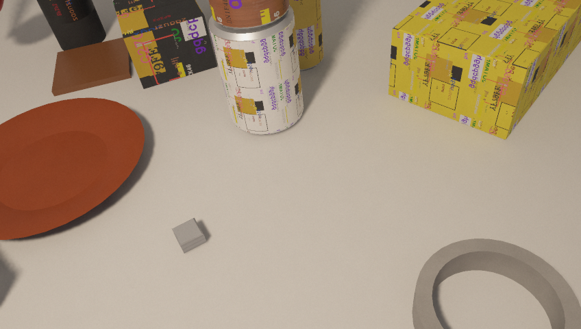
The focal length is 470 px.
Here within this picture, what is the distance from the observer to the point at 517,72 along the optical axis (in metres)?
0.369

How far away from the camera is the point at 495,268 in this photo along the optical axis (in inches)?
12.76

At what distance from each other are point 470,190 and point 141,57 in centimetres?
35.8

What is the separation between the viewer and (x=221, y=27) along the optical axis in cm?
38.7

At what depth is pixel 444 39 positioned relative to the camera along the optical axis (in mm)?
402

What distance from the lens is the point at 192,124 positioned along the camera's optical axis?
18.78 inches

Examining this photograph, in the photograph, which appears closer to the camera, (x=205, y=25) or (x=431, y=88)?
(x=431, y=88)

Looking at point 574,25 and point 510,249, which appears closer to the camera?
point 510,249

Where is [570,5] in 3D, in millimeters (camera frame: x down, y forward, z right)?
(-143, 420, 251)

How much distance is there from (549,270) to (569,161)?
0.443ft

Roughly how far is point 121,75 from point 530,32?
1.396ft

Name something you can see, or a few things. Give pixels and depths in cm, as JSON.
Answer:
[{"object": "box", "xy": [165, 38], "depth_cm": 50.0}, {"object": "can", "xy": [260, 75], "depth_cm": 40.0}, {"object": "block", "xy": [189, 235], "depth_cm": 36.2}, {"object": "tile", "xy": [91, 66], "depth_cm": 56.2}]

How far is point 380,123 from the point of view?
44.9 cm

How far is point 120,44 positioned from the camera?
0.593 m

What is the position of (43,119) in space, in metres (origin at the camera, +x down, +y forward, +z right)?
(-0.047, 0.489, -0.258)

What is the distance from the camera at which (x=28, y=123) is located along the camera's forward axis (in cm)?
48.6

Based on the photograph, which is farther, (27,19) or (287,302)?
(27,19)

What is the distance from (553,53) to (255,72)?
265 millimetres
